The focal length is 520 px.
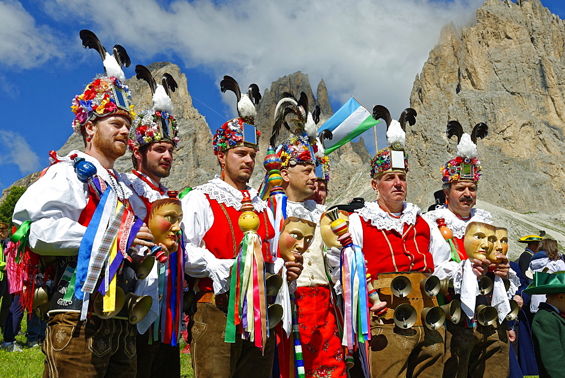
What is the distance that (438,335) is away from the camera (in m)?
3.97

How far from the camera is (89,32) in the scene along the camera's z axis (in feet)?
12.0

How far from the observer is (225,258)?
3476 mm

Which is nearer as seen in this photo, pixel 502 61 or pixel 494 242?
pixel 494 242

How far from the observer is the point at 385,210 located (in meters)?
4.37

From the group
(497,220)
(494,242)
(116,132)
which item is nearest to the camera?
(116,132)

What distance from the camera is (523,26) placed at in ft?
232

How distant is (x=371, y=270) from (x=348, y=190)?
243 ft

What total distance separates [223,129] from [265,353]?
169 centimetres

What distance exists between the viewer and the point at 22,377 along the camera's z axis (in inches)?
241

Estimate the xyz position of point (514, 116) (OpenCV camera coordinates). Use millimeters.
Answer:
(28420, -8935, 64334)

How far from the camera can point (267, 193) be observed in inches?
173

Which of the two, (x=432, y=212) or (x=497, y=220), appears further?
(x=497, y=220)

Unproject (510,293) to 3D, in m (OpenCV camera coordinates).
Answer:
(1.99, 0.91, 4.58)

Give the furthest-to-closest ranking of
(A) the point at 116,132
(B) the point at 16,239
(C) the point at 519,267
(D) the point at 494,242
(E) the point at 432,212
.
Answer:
(C) the point at 519,267, (E) the point at 432,212, (D) the point at 494,242, (A) the point at 116,132, (B) the point at 16,239

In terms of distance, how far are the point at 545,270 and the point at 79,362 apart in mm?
6066

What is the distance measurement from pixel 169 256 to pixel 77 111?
1068mm

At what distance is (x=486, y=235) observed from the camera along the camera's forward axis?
419cm

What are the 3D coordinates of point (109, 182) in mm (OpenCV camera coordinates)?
(-977, -36, 2959)

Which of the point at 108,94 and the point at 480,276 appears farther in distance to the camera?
the point at 480,276

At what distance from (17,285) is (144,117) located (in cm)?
191

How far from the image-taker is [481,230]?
4.22 meters

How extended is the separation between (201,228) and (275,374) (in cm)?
121
